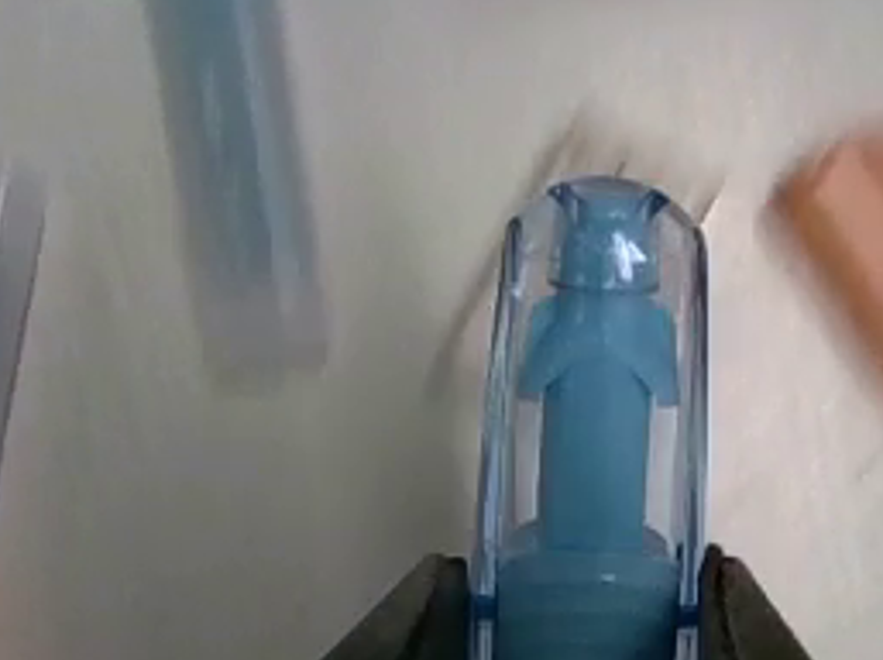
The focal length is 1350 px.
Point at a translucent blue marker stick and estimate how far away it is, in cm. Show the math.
Location: (585, 403)
Edge pixels: (472, 563), (695, 577)
Size in the image = sqrt((695 - 472)**2 + (577 - 563)**2) = 223 px
Real size ~ 2.4 cm
Depth = focal length * real size / size in the image = 1350 * 2.4 / 223 = 14.5 cm
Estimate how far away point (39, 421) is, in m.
0.250
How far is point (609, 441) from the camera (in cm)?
13.7
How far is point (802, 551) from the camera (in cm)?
26.4
